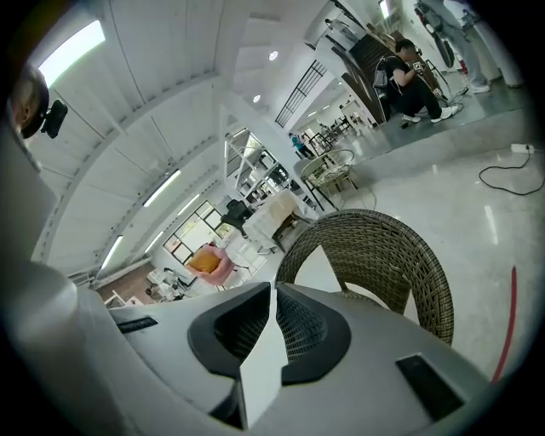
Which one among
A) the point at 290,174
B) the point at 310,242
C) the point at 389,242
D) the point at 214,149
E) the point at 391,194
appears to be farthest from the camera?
the point at 214,149

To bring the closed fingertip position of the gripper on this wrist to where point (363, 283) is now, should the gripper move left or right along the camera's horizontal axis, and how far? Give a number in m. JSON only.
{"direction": "right", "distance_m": 0.255}

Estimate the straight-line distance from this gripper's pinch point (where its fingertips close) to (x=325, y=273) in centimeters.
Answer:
97.9

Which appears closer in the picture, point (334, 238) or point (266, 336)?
point (334, 238)

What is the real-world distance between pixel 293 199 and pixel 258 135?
1257mm

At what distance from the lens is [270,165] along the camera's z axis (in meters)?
2.147

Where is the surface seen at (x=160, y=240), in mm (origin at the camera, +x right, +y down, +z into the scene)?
(-4141, 874, 3808)

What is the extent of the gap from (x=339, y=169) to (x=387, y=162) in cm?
66.7

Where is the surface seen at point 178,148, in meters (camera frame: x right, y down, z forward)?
(-1.994, -1.433, 2.163)

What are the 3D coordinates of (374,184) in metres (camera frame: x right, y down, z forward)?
(1.146, -0.369, 1.228)

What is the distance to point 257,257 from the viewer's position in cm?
214.5

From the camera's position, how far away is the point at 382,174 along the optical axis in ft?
3.683

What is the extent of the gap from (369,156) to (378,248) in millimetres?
1518

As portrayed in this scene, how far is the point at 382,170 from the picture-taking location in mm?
1094

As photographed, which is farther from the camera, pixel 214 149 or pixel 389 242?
pixel 214 149

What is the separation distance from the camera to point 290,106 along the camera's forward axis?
18.557 ft

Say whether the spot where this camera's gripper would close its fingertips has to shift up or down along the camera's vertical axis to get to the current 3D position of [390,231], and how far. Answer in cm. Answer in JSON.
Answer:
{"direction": "up", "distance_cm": 3.1}

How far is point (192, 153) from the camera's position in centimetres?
260.5

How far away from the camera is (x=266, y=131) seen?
5.848 ft

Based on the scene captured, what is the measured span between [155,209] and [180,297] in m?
2.624

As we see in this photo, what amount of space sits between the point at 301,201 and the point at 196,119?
2.496 metres

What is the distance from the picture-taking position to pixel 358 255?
26.3 centimetres

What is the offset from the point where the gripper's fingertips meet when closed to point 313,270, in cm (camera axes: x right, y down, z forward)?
(35.2, 40.6, 92.5)

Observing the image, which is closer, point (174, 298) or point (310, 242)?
point (310, 242)

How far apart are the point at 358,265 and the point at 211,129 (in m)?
3.500

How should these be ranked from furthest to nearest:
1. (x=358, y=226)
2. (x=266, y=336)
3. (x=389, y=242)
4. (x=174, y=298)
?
(x=174, y=298)
(x=266, y=336)
(x=358, y=226)
(x=389, y=242)

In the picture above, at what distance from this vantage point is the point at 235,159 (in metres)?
2.709
